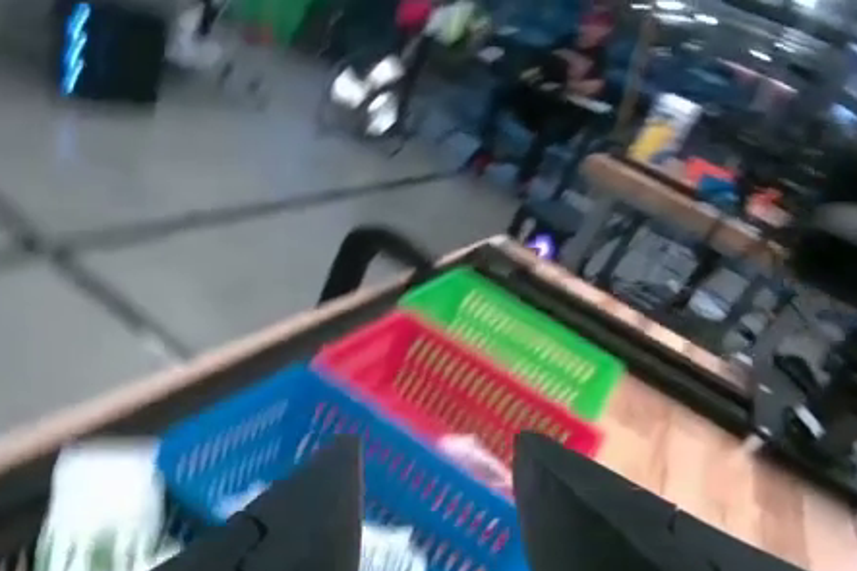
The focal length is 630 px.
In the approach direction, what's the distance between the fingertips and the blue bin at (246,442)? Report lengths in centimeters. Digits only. 17.4
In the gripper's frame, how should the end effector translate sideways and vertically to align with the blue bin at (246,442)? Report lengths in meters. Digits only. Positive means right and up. [-0.078, -0.088]
